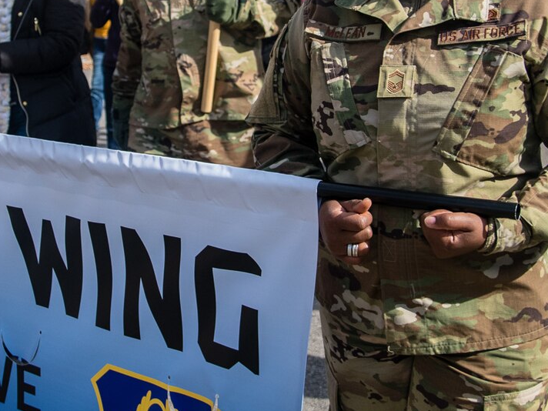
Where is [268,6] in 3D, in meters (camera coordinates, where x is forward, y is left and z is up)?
(3.98, 0.02, 0.84)

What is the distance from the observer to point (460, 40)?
2.13m

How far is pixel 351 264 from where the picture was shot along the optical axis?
2.20 m

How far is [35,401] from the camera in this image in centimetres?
244

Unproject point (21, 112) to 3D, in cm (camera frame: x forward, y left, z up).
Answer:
(427, 116, 42)

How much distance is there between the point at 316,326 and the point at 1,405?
2660 millimetres

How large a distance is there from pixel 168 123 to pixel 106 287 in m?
1.87

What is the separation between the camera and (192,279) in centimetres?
215

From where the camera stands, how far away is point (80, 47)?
4.35 m

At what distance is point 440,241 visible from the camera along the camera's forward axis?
2010 mm

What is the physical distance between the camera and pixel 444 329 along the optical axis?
2.19m

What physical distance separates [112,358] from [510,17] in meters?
1.20

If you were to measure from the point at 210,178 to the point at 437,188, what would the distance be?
0.50m

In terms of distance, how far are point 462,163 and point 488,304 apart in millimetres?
322

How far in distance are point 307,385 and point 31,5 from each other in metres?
2.10

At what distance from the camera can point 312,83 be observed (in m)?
2.30

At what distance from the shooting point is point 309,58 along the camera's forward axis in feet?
7.62

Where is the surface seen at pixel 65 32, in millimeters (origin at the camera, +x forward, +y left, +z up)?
(4210, 951, 785)
